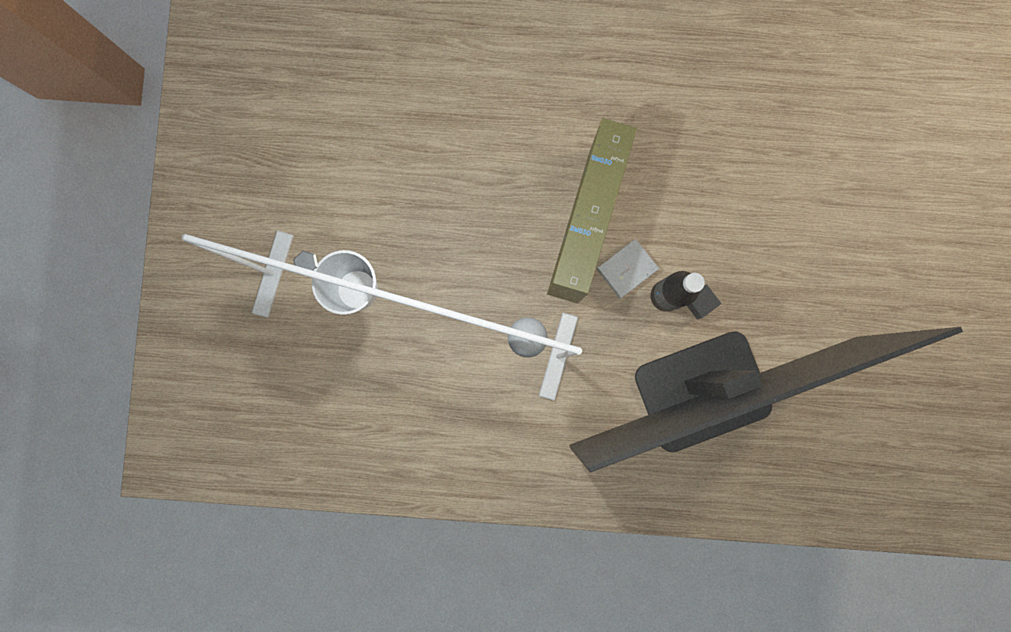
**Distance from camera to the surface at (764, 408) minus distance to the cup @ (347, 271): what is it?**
about 0.28 metres

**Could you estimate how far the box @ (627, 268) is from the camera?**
about 1.50 metres

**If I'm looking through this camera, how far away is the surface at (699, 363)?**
about 1.51 metres

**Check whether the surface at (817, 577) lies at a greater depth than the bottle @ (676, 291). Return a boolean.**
true

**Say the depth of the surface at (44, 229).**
about 2.30 metres

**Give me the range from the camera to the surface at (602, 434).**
about 1.40 metres

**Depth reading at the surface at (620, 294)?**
about 1.50 metres

